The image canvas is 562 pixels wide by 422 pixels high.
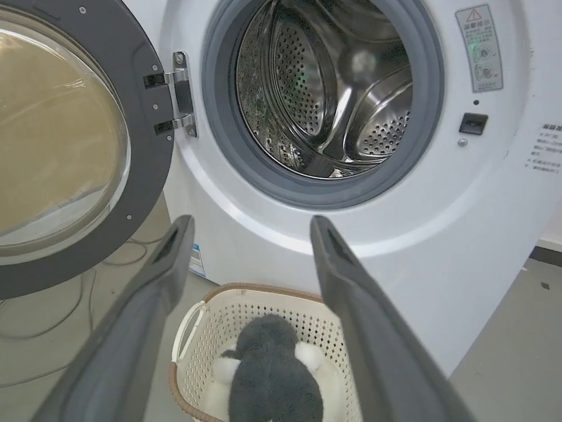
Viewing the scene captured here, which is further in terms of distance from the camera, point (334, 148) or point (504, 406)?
point (334, 148)

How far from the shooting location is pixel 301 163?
0.775 meters

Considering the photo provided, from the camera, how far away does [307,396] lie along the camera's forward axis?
17.02 inches

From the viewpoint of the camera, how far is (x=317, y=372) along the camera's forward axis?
0.526 m

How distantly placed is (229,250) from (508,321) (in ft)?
2.066

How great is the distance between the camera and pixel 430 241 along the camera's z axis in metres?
0.395

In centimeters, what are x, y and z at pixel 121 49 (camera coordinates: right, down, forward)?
(-21.3, -21.7, 36.2)

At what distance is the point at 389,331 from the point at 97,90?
37.8 cm

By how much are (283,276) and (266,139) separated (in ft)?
1.207

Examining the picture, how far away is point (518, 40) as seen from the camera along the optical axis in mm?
271

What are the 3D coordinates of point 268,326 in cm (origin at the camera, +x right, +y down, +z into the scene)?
(-2.4, 21.1, 53.4)

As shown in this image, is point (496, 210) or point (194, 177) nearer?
point (496, 210)

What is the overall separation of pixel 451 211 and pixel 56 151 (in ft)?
1.575

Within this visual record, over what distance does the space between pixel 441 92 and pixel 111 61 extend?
404 millimetres

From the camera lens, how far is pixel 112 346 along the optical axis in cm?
5.7

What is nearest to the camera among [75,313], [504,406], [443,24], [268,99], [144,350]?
[144,350]

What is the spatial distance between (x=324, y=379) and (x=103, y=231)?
1.497ft

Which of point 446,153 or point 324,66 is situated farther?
point 324,66

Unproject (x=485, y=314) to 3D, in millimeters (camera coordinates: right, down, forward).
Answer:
(273, 139, 415)

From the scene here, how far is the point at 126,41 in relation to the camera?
0.363 metres

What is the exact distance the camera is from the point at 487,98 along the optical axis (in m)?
0.307

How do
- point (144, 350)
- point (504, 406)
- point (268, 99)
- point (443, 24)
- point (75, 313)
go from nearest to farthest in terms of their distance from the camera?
point (144, 350)
point (443, 24)
point (504, 406)
point (75, 313)
point (268, 99)

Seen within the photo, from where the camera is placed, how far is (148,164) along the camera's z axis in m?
0.452
